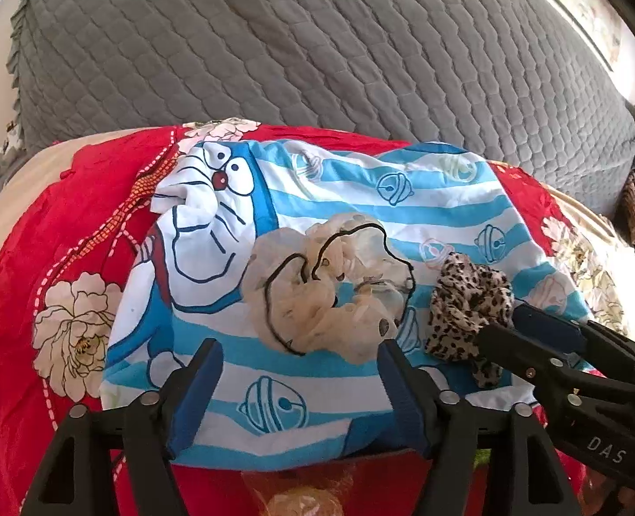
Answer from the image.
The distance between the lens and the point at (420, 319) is 0.175 metres.
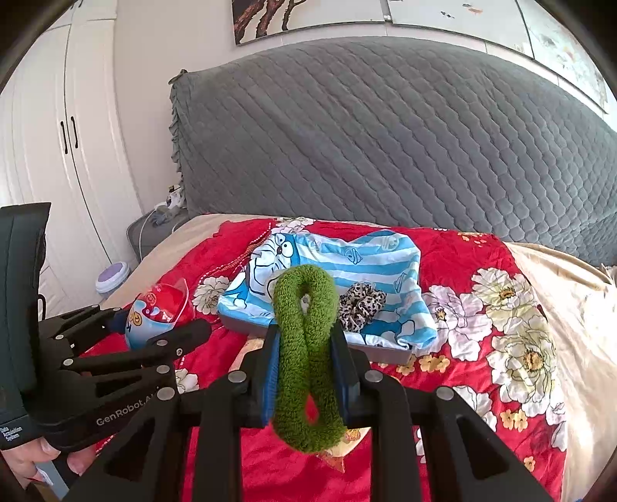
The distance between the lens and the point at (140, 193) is 1.291 metres.
